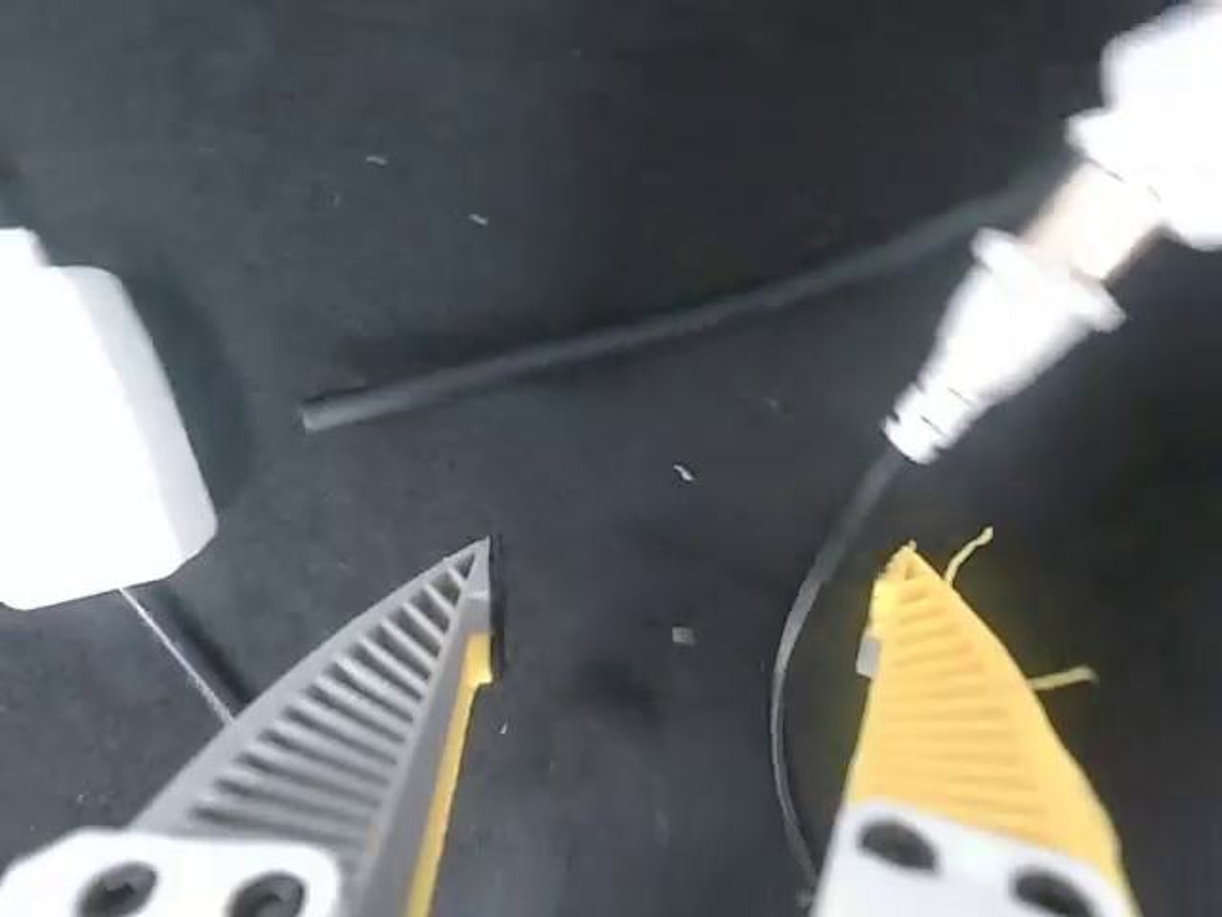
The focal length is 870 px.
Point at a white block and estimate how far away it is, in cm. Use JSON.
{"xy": [86, 449], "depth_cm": 13.5}
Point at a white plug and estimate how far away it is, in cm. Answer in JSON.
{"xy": [1009, 316], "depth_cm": 14.8}
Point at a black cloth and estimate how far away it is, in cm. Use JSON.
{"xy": [631, 153], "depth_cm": 14.0}
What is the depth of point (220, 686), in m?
0.173
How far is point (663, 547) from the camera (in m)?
0.163
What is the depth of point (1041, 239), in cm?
14.4
